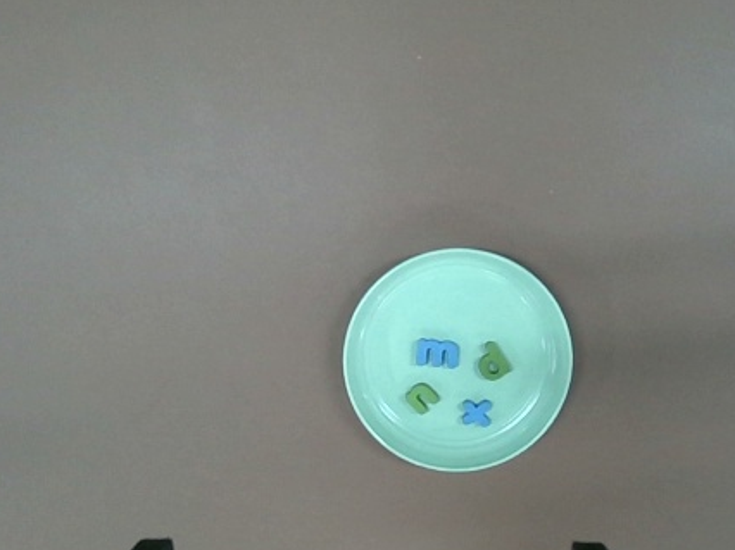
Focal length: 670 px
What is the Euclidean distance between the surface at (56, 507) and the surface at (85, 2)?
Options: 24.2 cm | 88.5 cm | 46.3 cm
46.3 cm
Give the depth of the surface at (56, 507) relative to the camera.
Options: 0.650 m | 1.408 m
0.650 m
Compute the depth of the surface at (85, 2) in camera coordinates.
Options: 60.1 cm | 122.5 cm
60.1 cm
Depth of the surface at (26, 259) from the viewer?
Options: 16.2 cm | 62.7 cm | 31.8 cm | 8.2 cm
62.7 cm
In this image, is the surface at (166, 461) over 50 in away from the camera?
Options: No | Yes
No
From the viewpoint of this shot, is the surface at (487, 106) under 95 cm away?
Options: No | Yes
Yes
